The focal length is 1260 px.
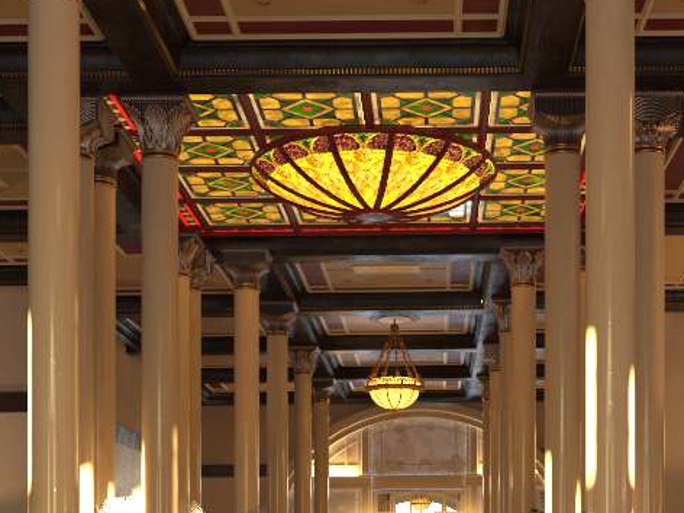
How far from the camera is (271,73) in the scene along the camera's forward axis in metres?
12.6

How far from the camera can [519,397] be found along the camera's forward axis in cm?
1780

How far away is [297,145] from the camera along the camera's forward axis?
48.8ft

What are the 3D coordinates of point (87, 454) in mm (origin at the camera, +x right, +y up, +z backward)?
(-2473, -1906, -12450)

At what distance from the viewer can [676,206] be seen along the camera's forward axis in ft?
56.7

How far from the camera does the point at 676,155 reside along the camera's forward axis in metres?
15.5

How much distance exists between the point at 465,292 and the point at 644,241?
32.6 feet

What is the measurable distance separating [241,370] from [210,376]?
12.2m

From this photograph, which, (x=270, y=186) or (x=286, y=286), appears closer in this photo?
(x=270, y=186)

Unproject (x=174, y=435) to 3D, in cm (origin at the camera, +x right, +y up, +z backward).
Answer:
(-163, -172, -1246)

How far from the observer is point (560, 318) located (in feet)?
40.5

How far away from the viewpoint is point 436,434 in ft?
111

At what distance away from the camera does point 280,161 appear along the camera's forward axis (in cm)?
1521

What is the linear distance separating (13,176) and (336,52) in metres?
5.70

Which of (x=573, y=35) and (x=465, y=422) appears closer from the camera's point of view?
(x=573, y=35)

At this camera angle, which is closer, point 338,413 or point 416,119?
point 416,119

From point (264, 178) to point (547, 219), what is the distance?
4298 millimetres

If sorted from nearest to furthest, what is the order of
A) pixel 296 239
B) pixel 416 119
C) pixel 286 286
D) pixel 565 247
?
1. pixel 565 247
2. pixel 416 119
3. pixel 296 239
4. pixel 286 286

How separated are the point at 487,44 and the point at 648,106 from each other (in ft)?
5.52

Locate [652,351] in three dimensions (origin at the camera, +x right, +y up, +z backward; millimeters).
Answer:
(3005, -874, -12207)

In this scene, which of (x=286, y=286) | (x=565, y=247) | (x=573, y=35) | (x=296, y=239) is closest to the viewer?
(x=573, y=35)

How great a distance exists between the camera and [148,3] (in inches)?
454

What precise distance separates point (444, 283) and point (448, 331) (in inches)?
164
